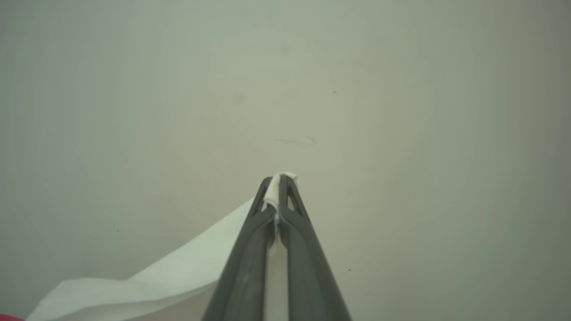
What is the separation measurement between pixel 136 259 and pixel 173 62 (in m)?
0.49

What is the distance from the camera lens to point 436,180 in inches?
19.86

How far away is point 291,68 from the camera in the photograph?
47.9cm

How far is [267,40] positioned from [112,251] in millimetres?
642

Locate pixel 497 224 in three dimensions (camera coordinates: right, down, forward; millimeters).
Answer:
(516, 118, 513)

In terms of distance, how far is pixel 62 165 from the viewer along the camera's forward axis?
1.719 feet

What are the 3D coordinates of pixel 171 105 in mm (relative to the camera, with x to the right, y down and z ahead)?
(-264, -162, 497)

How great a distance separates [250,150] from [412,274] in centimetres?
50.5

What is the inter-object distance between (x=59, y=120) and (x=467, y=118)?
0.97 m

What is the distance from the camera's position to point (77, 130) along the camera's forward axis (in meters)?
0.51

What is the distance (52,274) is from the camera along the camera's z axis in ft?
1.85

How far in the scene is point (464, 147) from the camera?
492 mm

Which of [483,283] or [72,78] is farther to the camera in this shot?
[483,283]

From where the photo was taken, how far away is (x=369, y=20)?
46.1 cm

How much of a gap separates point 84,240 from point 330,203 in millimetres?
644

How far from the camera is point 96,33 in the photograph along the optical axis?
459 millimetres

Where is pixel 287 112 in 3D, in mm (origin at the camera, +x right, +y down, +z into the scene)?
(2, -146, 494)

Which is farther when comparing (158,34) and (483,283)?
(483,283)

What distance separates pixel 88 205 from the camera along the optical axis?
1.757 ft

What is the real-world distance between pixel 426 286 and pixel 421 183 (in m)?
0.27
